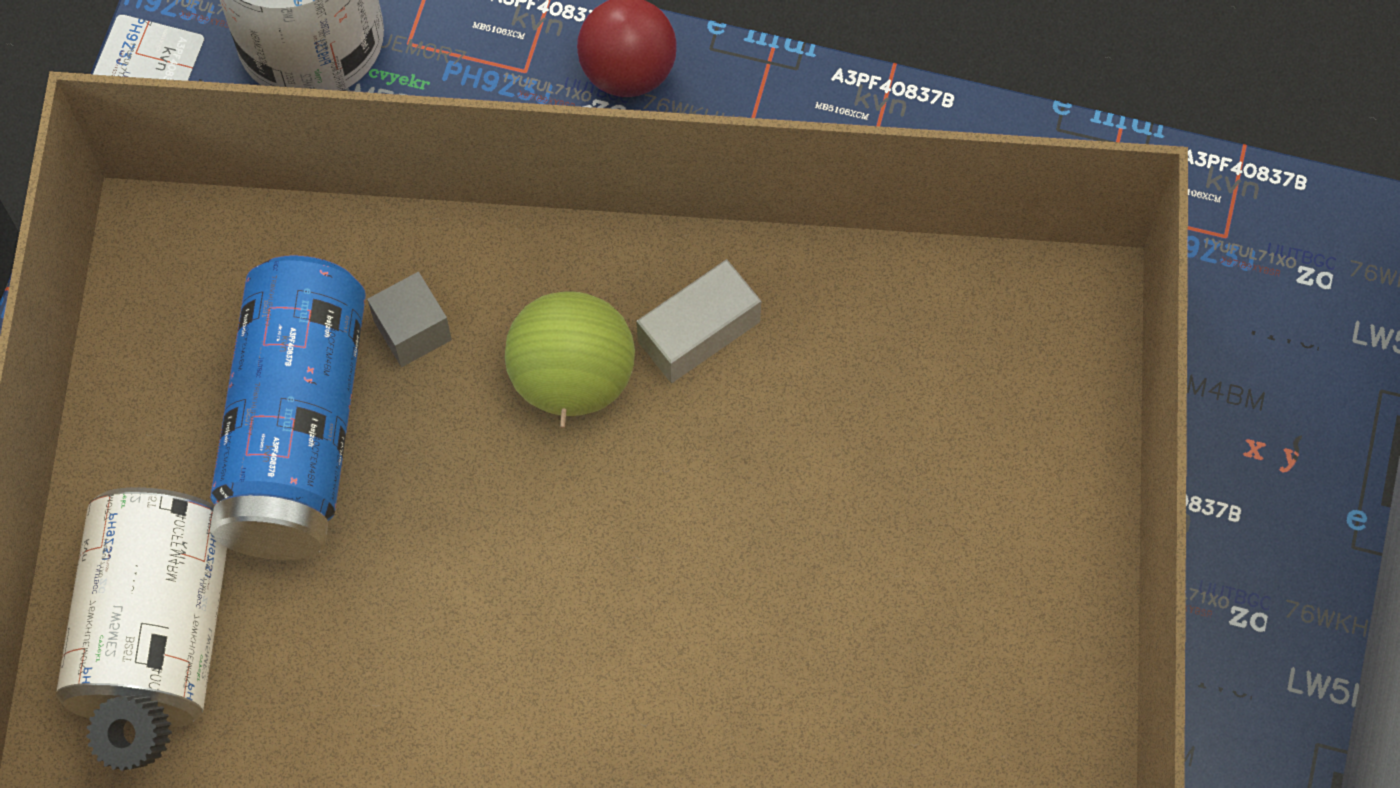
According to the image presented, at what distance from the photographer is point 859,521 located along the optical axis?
1.40 meters

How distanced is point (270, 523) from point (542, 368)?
166 millimetres

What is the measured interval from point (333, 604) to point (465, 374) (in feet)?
0.48

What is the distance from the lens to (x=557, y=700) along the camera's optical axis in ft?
4.48

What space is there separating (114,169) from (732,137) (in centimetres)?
36.1

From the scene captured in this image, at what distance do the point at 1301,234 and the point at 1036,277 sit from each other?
0.506ft

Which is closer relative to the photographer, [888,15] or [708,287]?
[708,287]

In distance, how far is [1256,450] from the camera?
1420mm

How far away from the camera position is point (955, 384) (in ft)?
4.69

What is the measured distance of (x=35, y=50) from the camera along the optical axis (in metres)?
2.48

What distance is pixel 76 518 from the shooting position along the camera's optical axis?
4.600 feet

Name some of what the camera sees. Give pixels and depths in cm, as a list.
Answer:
- block (410, 319): 141.0 cm

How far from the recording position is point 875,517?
1.40 m

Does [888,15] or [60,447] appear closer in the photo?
[60,447]

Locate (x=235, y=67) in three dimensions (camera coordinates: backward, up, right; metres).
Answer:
(-1.506, 0.190, -0.270)

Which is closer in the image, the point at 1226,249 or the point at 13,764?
the point at 13,764

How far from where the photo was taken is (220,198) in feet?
4.83

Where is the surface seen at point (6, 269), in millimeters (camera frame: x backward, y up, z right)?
(-2170, 104, -581)
